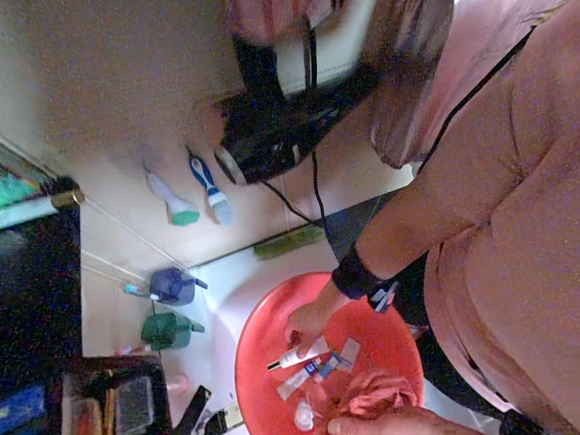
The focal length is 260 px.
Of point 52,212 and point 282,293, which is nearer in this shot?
point 52,212

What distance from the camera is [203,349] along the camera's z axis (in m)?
0.67

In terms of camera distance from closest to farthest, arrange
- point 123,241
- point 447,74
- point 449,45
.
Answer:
point 449,45
point 447,74
point 123,241

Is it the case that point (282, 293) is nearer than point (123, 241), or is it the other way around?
point (123, 241)

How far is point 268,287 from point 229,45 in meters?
0.66

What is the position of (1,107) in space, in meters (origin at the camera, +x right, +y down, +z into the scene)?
(-0.294, -0.112, 0.268)

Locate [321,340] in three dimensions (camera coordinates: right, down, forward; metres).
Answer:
(0.064, 0.252, 0.539)

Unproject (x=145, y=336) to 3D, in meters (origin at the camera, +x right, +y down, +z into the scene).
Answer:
(-0.327, 0.270, 0.595)

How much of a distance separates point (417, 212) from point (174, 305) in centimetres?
60.6

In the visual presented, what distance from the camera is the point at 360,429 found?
30.1 cm

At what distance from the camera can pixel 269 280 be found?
78.7cm

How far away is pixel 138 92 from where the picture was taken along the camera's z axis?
29.2 centimetres

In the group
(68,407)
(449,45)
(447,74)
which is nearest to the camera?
(449,45)

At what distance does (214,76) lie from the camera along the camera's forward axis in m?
0.28

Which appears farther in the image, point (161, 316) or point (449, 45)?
point (161, 316)

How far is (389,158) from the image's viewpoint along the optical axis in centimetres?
45.1

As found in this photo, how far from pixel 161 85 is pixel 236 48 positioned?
0.339 ft

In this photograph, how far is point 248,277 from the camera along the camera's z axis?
76.8 cm

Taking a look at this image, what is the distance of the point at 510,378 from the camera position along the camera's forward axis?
29.9cm

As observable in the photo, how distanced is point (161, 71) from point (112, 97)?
7.5 cm

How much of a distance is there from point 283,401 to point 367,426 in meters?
0.35

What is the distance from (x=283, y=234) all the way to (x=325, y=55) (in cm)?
50.9

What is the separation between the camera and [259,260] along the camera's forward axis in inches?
30.29
